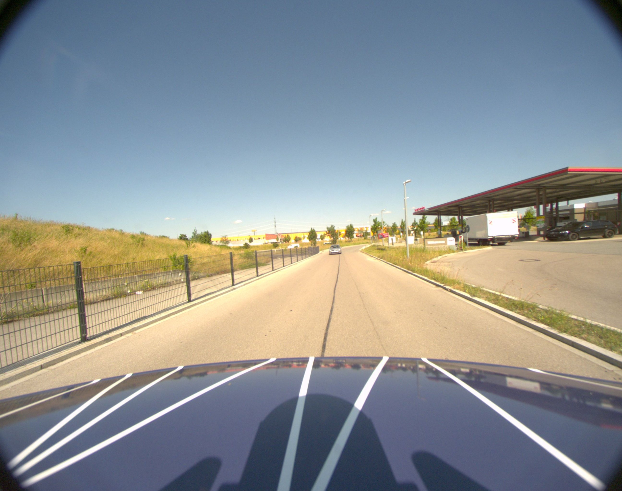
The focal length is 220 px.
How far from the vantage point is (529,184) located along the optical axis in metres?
21.6

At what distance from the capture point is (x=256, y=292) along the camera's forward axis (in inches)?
325

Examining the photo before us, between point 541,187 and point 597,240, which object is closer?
point 597,240

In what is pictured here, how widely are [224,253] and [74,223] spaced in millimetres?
14216

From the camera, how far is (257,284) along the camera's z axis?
9.99m

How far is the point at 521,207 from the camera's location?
36286 millimetres

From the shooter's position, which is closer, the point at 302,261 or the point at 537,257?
the point at 537,257

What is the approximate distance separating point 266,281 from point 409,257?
8.78 meters

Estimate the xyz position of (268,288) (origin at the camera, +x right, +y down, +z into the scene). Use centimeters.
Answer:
(-180, 164, 890)

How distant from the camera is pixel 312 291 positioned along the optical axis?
312 inches

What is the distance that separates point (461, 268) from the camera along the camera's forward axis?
11.6 metres

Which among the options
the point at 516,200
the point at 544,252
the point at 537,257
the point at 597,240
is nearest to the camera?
the point at 537,257

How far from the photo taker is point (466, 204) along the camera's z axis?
121ft

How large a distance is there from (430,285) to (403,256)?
27.4 feet

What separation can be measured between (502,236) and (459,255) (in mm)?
6957

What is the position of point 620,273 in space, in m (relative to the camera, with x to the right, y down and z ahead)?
(10.77, 0.90, 7.62)

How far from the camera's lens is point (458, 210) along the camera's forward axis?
44220 mm

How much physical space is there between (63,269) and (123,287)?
533 centimetres

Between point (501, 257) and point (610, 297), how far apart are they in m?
9.96

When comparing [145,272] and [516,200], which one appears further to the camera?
[516,200]

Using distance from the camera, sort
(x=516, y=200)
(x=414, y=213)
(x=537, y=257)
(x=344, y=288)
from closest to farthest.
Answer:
(x=344, y=288) → (x=537, y=257) → (x=516, y=200) → (x=414, y=213)

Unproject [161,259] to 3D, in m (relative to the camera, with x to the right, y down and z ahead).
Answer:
(-11.79, 0.90, 17.11)

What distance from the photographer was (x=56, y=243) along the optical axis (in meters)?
12.7
